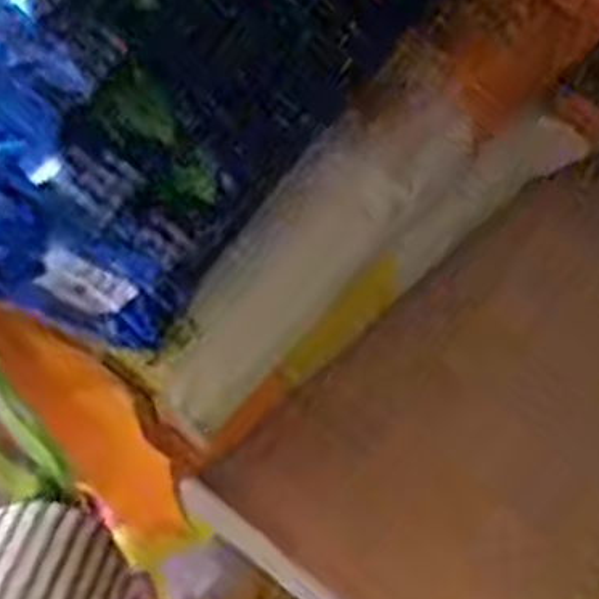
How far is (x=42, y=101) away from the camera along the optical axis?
38.0 cm

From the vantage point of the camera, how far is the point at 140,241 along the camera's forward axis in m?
0.417

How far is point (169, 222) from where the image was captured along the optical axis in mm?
421

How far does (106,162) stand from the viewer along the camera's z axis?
400 millimetres

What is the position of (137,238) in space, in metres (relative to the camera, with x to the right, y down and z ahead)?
(-0.053, -0.020, 0.416)

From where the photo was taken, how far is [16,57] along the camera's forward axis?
1.228 ft

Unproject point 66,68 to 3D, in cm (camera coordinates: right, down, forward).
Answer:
(-6.9, -6.8, 37.0)

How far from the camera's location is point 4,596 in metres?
0.562

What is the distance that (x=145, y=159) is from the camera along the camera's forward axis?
40.7 cm

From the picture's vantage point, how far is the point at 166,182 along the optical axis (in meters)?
0.415

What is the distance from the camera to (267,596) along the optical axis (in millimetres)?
769
